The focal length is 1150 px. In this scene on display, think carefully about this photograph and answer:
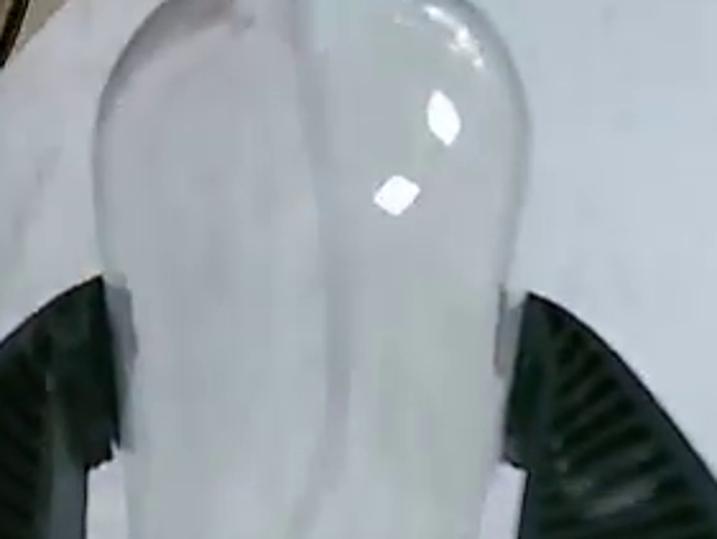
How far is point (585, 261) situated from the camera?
349 mm

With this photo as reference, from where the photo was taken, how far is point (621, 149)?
1.213 ft

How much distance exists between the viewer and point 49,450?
4.25 inches

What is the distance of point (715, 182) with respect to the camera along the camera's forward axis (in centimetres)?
38.2

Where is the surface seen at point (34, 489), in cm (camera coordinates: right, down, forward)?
(-2.9, 1.9, 10.2)

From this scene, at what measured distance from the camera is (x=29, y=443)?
10.7 cm

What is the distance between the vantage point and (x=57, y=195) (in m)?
0.29

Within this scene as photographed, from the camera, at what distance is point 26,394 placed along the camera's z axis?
11.4 centimetres

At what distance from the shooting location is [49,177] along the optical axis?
288 mm

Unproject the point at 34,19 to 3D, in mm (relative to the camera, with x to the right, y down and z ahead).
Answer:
(-83, -64, 291)

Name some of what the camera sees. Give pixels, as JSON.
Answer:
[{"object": "clear bottle", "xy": [307, 180]}]

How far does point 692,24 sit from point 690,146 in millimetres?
49
